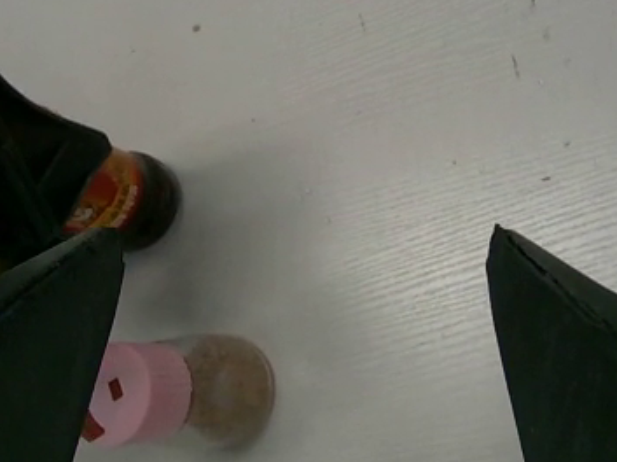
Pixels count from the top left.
Locate the pink-capped bottle and estimate the distance from the camera (cm).

column 177, row 391, 33.2 cm

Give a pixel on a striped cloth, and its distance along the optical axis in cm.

I can't tell, because I don't see any striped cloth.

